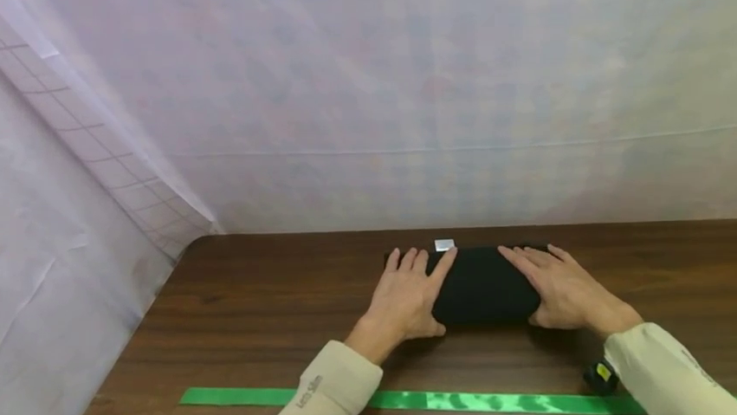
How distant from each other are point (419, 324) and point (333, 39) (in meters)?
0.373

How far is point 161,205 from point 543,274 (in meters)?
0.558

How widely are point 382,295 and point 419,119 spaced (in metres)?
0.245

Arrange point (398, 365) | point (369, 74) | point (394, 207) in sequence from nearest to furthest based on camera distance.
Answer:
point (369, 74) < point (398, 365) < point (394, 207)

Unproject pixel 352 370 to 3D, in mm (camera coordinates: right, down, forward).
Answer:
(-14, 184, 454)

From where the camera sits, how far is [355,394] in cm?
45.0

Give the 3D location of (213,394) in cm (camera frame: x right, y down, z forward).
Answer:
(-19.3, 26.0, 58.3)

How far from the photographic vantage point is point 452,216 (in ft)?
2.264

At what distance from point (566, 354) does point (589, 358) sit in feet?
0.094

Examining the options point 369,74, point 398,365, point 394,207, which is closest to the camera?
point 369,74

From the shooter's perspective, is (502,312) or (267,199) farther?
(267,199)

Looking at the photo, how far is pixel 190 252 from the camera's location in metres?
0.812

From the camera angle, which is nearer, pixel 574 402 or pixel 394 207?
pixel 574 402

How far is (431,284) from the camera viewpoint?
546 mm

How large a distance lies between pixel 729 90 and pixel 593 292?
305mm

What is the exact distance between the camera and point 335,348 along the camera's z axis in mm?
472

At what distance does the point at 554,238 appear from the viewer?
0.709 meters

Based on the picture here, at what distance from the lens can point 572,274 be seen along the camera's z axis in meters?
0.510

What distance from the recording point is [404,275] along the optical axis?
55.8 cm

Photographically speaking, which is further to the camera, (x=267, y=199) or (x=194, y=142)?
(x=267, y=199)

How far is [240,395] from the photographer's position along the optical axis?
57.9 cm

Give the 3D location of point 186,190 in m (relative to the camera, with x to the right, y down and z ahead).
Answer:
(-0.292, -0.032, 0.719)

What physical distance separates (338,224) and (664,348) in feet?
1.625
